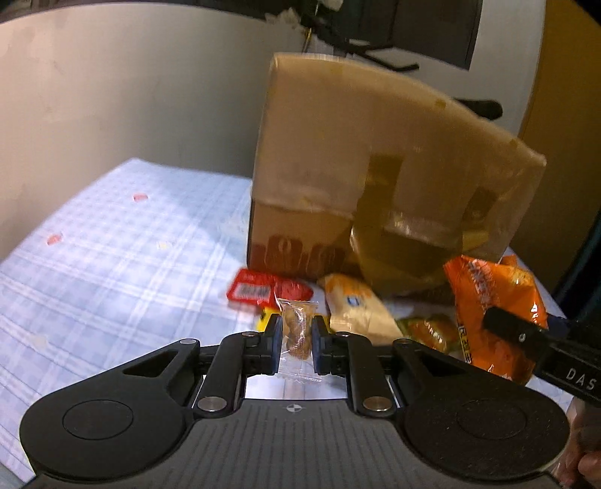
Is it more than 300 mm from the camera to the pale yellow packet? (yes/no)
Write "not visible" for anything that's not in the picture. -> no
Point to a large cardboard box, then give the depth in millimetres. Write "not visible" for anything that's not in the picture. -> (375, 169), 218 mm
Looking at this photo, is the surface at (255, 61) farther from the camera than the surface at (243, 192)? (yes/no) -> yes
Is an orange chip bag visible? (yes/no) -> yes
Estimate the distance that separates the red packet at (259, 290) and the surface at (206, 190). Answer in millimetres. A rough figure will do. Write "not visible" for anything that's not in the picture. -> roughly 262 mm
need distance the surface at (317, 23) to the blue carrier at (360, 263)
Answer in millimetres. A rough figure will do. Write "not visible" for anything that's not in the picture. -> not visible
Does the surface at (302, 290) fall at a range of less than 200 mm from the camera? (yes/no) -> no
